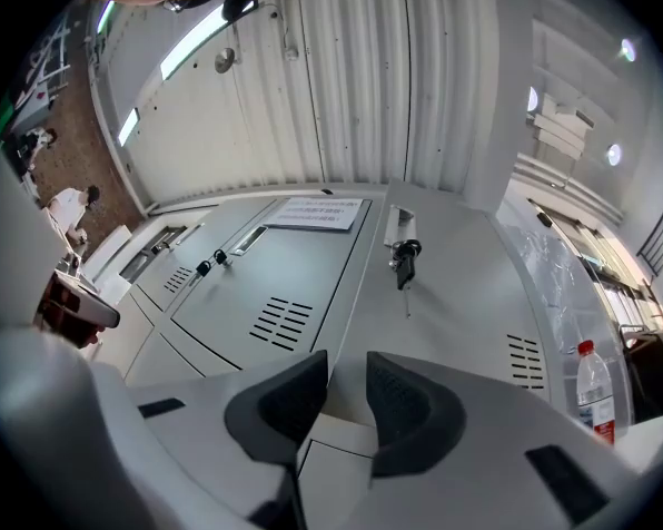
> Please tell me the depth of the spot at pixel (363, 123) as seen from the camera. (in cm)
approximately 107.8 centimeters
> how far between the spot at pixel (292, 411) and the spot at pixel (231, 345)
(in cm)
approximately 16.3 centimeters
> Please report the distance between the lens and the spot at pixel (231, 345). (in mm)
approximately 184 millimeters
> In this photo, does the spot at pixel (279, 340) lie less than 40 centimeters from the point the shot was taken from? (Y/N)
Y
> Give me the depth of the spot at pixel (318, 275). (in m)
approximately 0.248 meters
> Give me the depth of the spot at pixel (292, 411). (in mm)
approximately 64 millimeters
